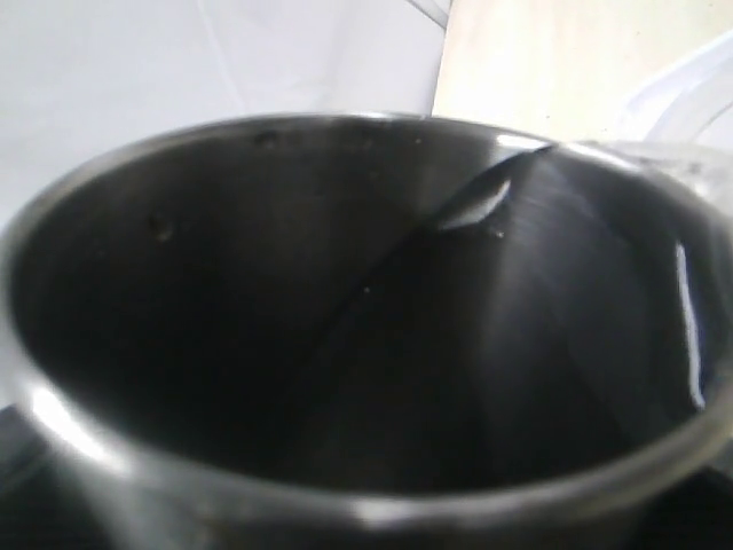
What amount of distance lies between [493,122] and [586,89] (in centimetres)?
10.3

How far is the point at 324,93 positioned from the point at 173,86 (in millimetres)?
153

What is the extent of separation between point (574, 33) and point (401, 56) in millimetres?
227

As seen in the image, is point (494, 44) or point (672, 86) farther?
point (494, 44)

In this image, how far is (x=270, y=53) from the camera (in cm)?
55.4

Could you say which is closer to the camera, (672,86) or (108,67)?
(672,86)

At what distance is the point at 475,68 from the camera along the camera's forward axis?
1.928ft

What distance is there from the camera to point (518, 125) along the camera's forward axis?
0.484 meters

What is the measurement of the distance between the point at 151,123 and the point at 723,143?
40.3cm

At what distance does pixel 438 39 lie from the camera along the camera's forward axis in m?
0.693

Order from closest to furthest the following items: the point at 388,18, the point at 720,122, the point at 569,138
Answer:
the point at 720,122, the point at 569,138, the point at 388,18

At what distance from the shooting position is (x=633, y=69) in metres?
0.397

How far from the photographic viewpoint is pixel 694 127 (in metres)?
0.331

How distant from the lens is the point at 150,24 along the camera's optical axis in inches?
19.43

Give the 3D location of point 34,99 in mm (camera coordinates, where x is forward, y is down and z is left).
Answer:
(421, -111, 243)

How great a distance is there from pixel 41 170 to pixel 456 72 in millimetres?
418

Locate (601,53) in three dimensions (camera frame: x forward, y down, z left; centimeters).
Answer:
(43.2, -14.9, -18.0)

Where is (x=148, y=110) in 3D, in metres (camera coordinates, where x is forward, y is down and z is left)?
(0.466, -0.114, 0.177)

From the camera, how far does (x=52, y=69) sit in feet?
1.425

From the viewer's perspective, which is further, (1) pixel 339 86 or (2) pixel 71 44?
(1) pixel 339 86

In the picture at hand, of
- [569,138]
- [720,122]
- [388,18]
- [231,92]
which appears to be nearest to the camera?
[720,122]

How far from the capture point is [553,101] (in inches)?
18.03

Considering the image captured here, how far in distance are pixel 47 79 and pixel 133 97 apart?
6.1 cm
